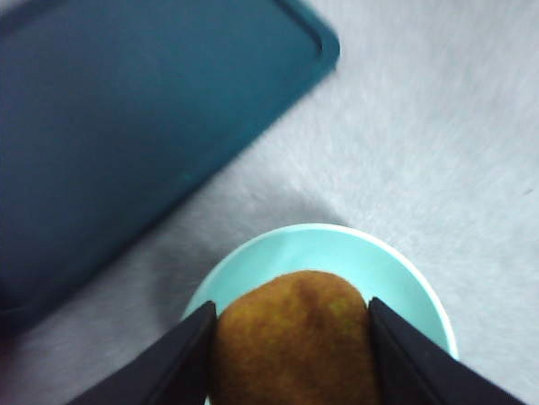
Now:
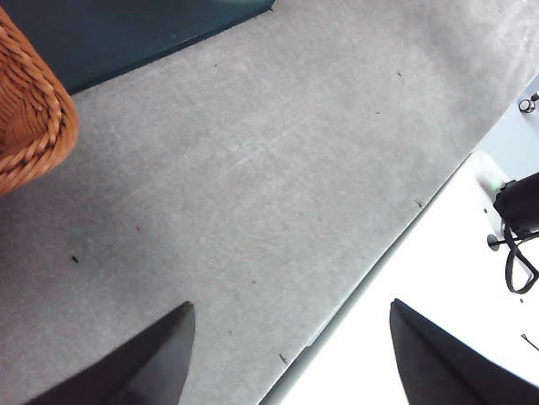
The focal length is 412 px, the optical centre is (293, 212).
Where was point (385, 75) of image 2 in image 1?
[538, 118]
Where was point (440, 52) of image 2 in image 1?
out of view
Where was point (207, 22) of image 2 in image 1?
[236, 133]
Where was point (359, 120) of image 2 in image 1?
[495, 217]
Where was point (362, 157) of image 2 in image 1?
[506, 283]
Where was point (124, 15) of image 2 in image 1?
[120, 164]
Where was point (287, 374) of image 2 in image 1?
out of view
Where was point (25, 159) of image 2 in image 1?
out of view
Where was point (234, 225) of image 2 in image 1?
out of view
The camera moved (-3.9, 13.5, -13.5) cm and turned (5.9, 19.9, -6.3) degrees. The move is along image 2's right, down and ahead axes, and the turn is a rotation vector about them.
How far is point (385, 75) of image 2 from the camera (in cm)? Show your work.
In image 1: (538, 118)
Lens distortion: small
Without the rotation = (538, 118) rotated by (-5.9, -19.9, 6.3) degrees = (375, 187)
Disparity in y = 187 - 75 = 112 px
Pixels from centre = 187 - 212 = -25 px
Depth = (focal length * move down - pixels from centre * move ahead) / disparity = (412 * 13.5 - (-25) * (-13.5)) / 112 = (5562 - 337.5) / 112 = 5224.5 / 112 = 46.6 cm
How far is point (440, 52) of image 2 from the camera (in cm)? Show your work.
In image 1: out of view, so can't triangulate
Depth by eye ≈ 53.9 cm
